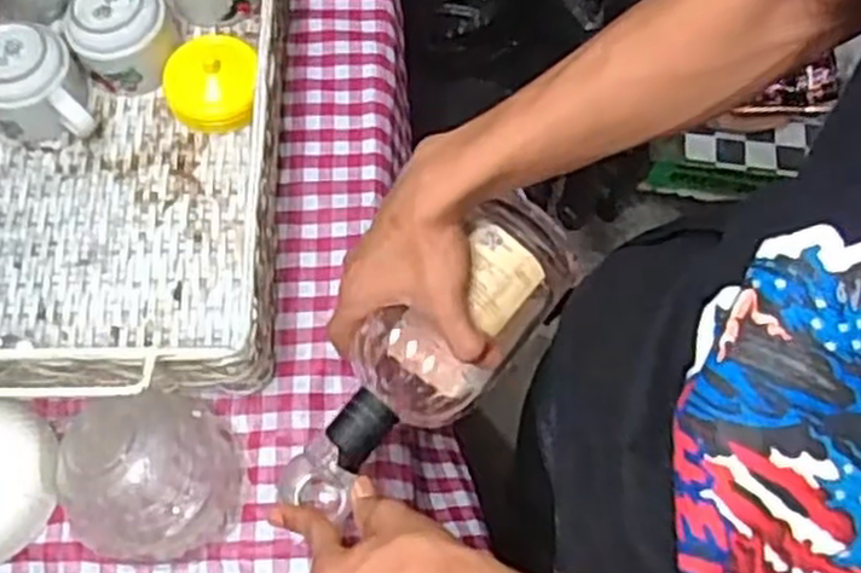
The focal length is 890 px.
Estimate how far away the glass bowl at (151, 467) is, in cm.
56.7
